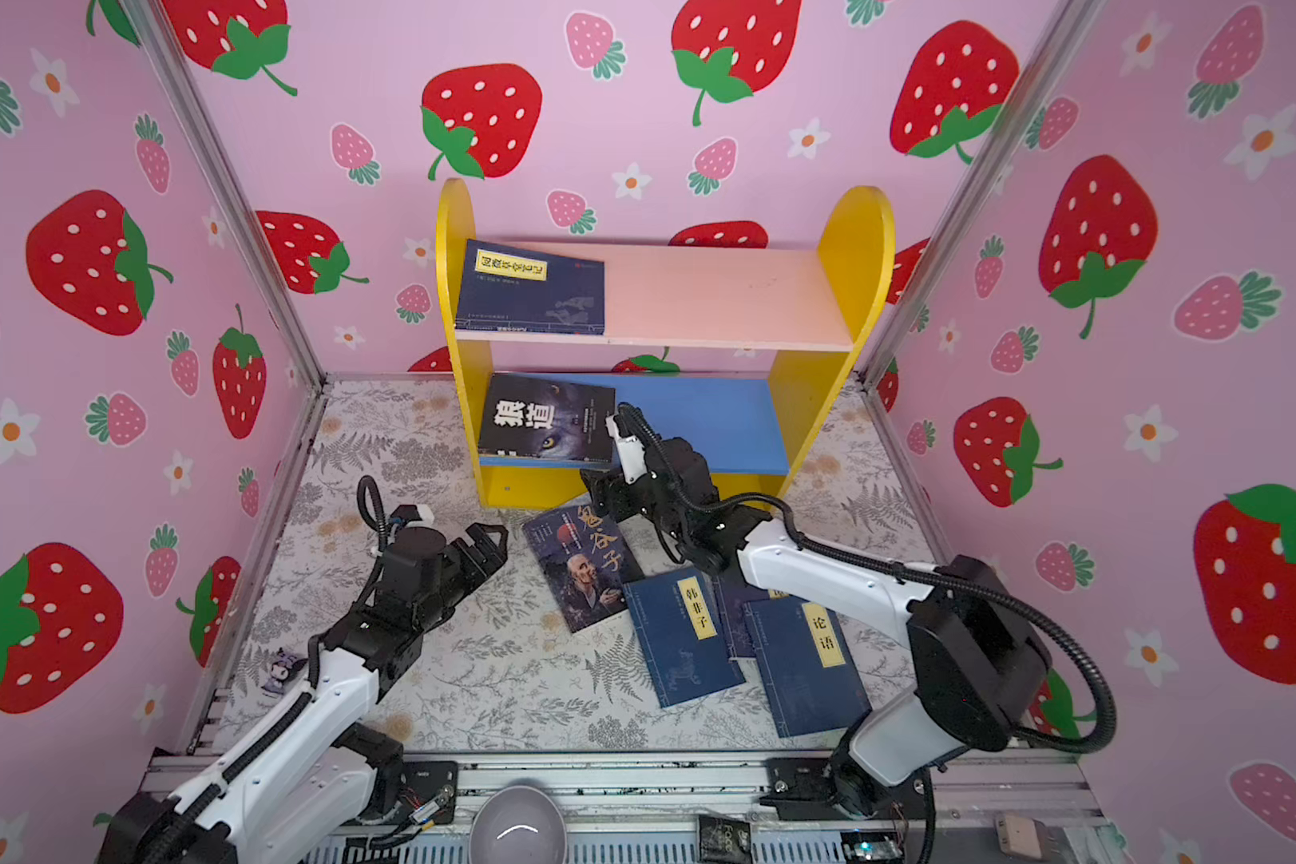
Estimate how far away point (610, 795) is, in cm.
76.2
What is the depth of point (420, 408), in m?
1.198
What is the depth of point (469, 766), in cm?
78.2
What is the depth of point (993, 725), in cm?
44.0
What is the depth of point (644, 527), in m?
1.012
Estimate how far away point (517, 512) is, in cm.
102.9
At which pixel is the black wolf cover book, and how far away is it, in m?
(522, 418), 0.941 m
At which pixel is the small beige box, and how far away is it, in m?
(1019, 837), 0.703 m
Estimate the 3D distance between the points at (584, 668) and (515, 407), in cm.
41.6
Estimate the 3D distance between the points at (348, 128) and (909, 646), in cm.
97.8
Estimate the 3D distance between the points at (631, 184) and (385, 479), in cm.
67.6
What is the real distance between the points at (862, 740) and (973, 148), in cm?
89.2
